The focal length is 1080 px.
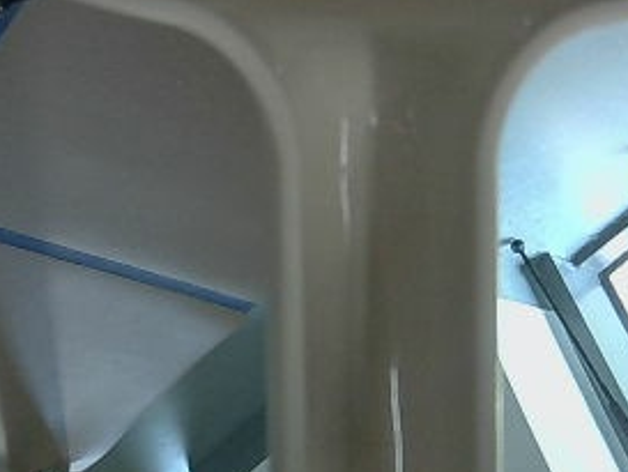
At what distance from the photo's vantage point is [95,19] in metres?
0.484

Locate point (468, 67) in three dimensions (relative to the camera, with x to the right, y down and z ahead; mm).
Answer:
(21, -23, 153)

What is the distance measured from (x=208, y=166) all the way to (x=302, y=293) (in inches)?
17.04

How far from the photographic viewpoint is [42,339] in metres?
0.643

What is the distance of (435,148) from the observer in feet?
0.493

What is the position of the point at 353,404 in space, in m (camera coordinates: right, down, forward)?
(0.005, 0.023, 0.146)

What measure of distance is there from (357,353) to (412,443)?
14mm

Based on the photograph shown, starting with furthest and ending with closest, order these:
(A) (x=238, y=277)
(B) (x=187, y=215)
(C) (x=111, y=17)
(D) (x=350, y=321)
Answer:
1. (A) (x=238, y=277)
2. (B) (x=187, y=215)
3. (C) (x=111, y=17)
4. (D) (x=350, y=321)

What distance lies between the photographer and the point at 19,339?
637mm

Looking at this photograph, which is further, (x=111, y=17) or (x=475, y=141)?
(x=111, y=17)

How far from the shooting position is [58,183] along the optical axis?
21.63 inches

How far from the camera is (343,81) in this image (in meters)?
0.155

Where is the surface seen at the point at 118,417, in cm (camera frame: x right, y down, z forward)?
(-13.5, 12.5, 73.5)

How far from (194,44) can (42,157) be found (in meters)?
0.095

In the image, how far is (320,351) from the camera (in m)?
0.145

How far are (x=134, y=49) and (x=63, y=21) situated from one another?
0.036 metres

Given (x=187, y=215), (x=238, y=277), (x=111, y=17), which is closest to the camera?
(x=111, y=17)

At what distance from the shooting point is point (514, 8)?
158mm

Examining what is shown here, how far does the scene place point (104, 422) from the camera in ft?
2.413

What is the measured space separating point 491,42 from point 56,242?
0.461 meters

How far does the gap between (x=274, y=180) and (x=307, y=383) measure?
2.8 centimetres

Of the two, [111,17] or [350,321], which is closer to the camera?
[350,321]
